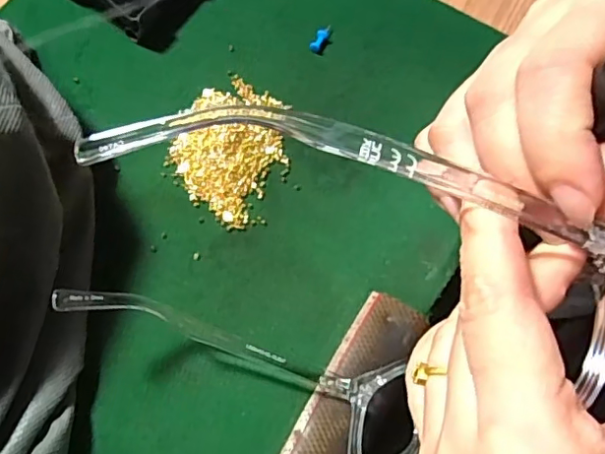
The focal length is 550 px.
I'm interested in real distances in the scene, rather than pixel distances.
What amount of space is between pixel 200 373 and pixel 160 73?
181 mm

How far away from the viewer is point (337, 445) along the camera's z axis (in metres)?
0.268

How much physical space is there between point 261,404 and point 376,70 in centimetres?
21.6

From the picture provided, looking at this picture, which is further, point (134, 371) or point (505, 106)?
point (134, 371)

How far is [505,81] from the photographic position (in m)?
0.161

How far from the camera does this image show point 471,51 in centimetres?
36.9

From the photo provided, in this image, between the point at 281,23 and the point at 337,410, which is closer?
the point at 337,410

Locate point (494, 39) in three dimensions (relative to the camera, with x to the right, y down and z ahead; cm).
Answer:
(11.9, -11.8, 37.4)

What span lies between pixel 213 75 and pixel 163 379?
0.601ft

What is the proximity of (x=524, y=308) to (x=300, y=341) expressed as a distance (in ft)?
0.535

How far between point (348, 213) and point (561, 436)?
0.199m

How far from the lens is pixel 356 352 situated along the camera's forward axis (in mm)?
283

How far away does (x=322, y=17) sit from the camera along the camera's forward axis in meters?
0.369

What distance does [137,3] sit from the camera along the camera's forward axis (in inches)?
12.59

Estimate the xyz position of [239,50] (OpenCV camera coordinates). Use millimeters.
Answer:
(-41, -110, 346)

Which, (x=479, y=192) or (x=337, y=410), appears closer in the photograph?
(x=479, y=192)

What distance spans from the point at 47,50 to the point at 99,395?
0.208 metres

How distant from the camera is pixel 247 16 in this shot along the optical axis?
35.8 cm

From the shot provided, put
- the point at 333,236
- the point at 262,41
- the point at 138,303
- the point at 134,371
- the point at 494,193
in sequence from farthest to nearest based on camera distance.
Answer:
the point at 262,41 → the point at 333,236 → the point at 134,371 → the point at 138,303 → the point at 494,193

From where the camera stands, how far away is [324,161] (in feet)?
1.078

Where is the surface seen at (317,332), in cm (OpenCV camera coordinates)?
(0.6, 5.5, 29.0)

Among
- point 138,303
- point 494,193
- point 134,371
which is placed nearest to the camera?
point 494,193

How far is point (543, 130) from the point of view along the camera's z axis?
0.483 ft
